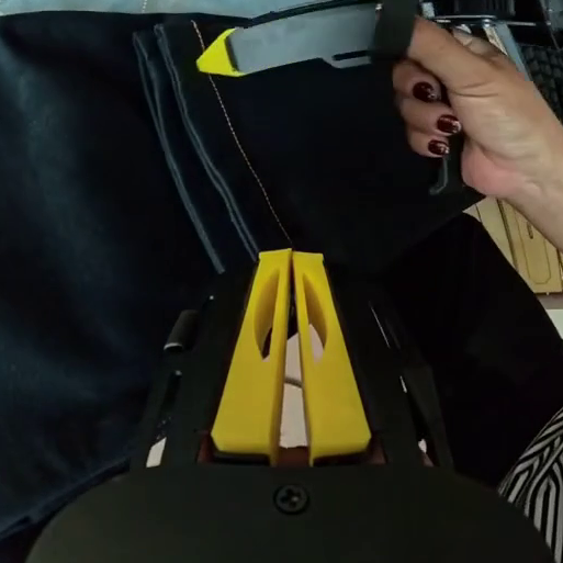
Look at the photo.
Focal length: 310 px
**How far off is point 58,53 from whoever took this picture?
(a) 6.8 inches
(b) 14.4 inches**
(a) 6.8 inches

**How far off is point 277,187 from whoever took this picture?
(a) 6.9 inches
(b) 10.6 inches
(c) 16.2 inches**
(b) 10.6 inches

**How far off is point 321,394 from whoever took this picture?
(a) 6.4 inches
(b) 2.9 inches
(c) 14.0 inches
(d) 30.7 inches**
(b) 2.9 inches

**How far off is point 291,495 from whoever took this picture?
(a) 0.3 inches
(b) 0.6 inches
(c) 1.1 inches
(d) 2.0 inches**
(d) 2.0 inches

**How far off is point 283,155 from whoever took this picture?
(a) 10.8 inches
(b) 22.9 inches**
(a) 10.8 inches

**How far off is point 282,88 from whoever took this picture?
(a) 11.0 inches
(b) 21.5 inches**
(a) 11.0 inches

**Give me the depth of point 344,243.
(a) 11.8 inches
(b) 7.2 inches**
(a) 11.8 inches

